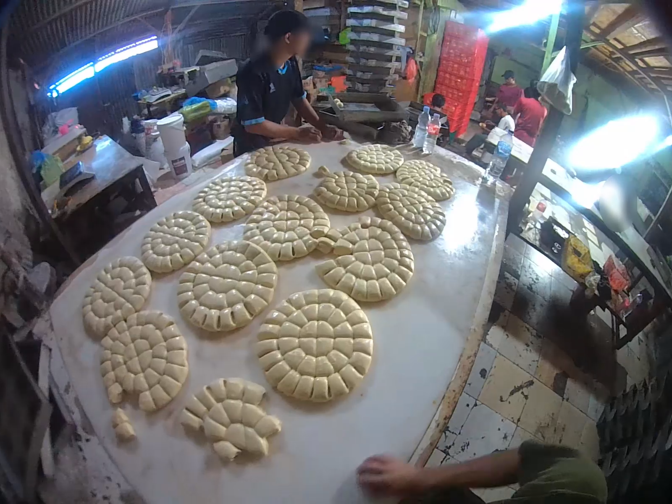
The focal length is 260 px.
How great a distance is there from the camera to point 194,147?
8.677ft

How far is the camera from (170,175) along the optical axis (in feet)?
7.99

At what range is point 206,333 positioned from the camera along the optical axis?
53.5 centimetres

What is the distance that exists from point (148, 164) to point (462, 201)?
279.8 cm

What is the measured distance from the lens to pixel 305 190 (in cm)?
94.9

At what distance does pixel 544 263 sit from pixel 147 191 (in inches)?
140.55

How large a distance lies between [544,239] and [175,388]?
2567 millimetres

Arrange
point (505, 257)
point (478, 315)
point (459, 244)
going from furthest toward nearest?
point (505, 257) > point (459, 244) > point (478, 315)

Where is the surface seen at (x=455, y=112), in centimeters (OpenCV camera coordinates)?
(194.2, -225.4, 348.0)

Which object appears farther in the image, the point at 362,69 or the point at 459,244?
the point at 362,69

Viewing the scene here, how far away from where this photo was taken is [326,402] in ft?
1.53

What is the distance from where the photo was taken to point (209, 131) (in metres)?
2.77

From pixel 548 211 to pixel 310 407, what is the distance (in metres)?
3.25

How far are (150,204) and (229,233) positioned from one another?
4.090 ft

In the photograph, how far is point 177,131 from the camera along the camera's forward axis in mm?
2211

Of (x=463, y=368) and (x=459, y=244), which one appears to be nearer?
(x=463, y=368)

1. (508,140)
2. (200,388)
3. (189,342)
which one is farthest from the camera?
(508,140)

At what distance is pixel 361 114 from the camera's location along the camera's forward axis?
127.7 centimetres

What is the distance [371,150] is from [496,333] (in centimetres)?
149.2

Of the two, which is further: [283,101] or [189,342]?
[283,101]

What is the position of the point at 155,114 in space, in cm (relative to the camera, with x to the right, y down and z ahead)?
(-274.2, -213.1, 288.4)

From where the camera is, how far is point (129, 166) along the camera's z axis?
4.242ft

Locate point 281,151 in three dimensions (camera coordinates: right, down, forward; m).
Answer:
(-0.241, -0.455, 1.101)
